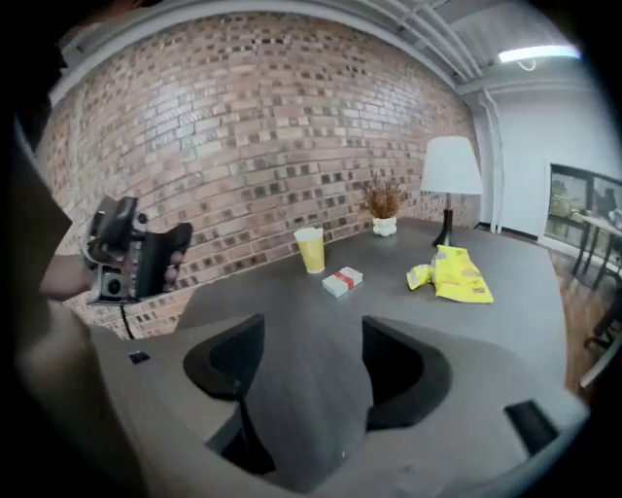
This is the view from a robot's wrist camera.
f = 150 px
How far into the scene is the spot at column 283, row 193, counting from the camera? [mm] That's 635 millimetres.
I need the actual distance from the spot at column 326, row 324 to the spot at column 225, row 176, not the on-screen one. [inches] Around 25.5 inches, point to point.
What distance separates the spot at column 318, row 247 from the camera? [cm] About 41.6 centimetres from the camera.
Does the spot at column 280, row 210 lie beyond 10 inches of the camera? yes
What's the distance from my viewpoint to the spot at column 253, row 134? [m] It's about 0.517 metres away.
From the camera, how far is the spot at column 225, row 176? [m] About 0.529 metres from the camera.
